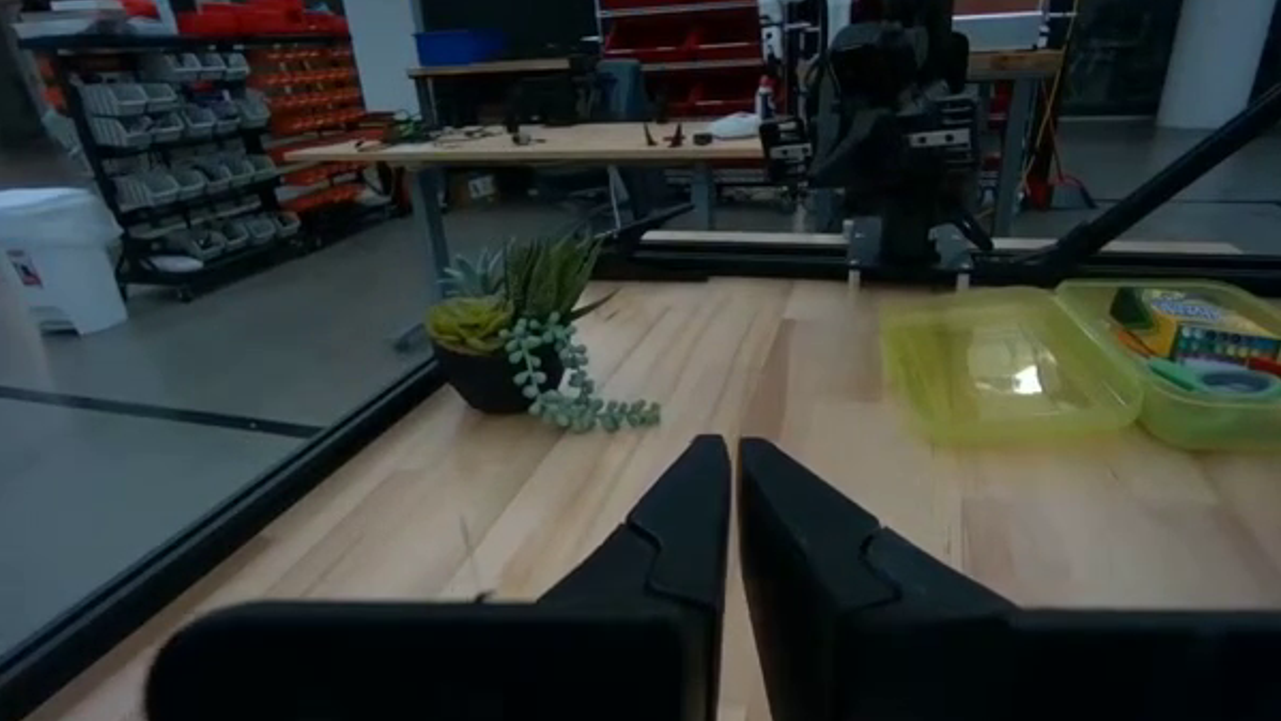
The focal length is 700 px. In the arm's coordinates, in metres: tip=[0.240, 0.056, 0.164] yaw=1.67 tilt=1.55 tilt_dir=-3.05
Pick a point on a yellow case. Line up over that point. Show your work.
Yellow case: at (1014, 401)
Going straight down, the gripper lands: below the picture
Offset right in the picture ≈ 0.219 m
Offset up in the picture ≈ 0.346 m
Picture right, in the arm's axes = (cos(yaw), sin(yaw)) = (cos(1.67), sin(1.67)) = (-0.099, 0.995)
Picture up, in the arm's axes = (-sin(yaw), cos(yaw)) = (-0.995, -0.099)
Move = offset right · picture right + offset up · picture up = 0.219 · (-0.099, 0.995) + 0.346 · (-0.995, -0.099) = (-0.366, 0.184) m
Target = tip + move = (0.240, 0.056) + (-0.366, 0.184) = (-0.126, 0.240) m
Distance to move = √((-0.366)² + 0.184²) = 0.410 m
Already lined up (within 0.02 m)? 0.410 ≥ 0.02, so no
